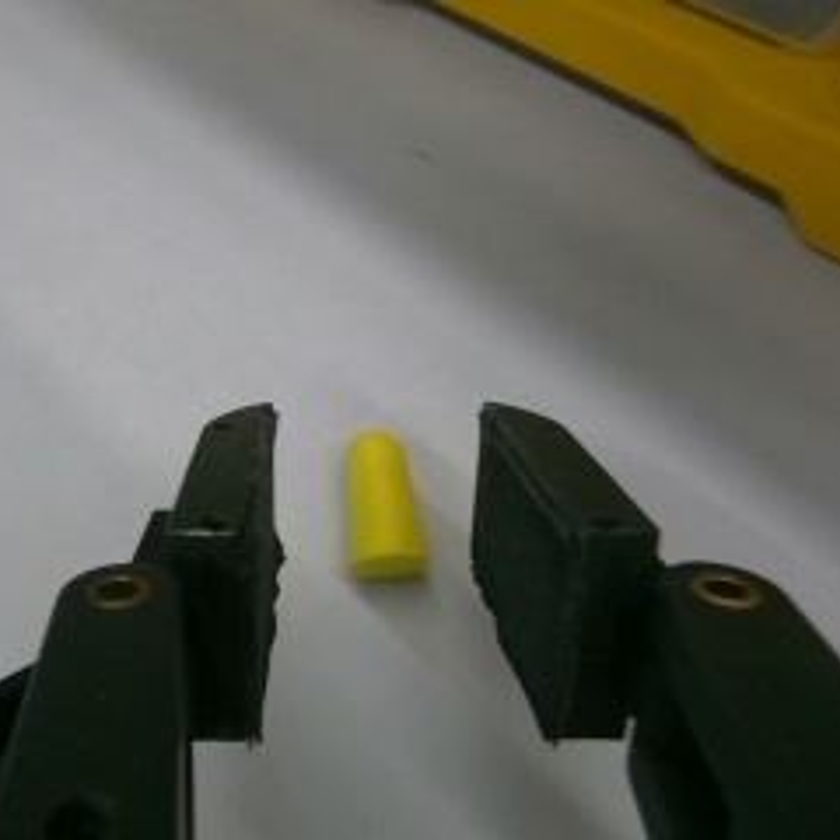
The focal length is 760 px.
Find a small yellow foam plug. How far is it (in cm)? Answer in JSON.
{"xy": [383, 505], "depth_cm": 11.7}
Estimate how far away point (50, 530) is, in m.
0.131
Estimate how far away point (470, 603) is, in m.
0.119
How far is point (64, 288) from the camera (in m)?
0.156
